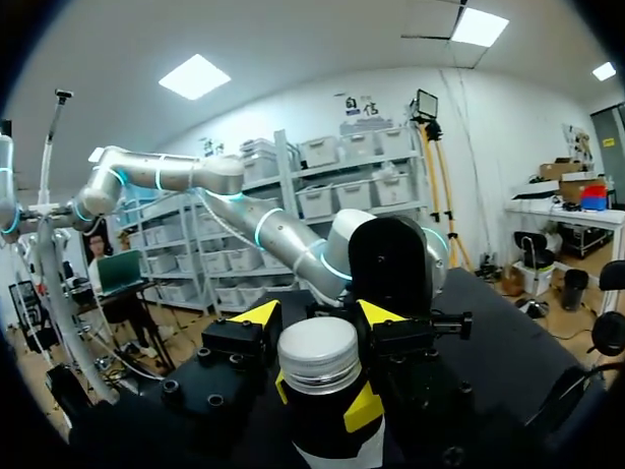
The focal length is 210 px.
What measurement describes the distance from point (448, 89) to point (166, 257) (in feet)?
13.81

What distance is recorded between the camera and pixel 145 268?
2417 millimetres

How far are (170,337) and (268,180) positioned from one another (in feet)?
6.12

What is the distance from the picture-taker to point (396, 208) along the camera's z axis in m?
1.61

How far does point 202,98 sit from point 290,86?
1120 mm

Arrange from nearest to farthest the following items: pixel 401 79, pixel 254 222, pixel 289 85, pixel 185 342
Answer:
pixel 254 222 → pixel 185 342 → pixel 401 79 → pixel 289 85

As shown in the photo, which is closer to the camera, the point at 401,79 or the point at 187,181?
the point at 187,181

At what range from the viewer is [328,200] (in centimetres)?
169.5

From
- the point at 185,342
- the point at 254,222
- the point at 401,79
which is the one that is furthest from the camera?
the point at 401,79

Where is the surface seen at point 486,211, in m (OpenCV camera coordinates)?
(1.950, -0.250, 1.818)

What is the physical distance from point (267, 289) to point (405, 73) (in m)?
2.85

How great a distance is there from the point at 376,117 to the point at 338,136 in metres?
0.48

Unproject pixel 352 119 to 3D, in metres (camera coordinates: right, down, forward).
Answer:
(0.429, -1.264, 2.093)

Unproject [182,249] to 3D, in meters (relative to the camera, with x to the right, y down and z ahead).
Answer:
(-1.781, 0.217, 2.545)

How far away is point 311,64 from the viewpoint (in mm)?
1808

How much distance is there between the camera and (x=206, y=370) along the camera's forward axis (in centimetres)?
6.6

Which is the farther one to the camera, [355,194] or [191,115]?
[191,115]

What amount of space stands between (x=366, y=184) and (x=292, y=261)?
135.6cm

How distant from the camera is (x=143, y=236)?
2358 mm

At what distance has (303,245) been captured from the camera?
398mm

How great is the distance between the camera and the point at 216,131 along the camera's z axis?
2506 mm

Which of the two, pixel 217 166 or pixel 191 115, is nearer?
pixel 217 166

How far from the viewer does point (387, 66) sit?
184.6 centimetres
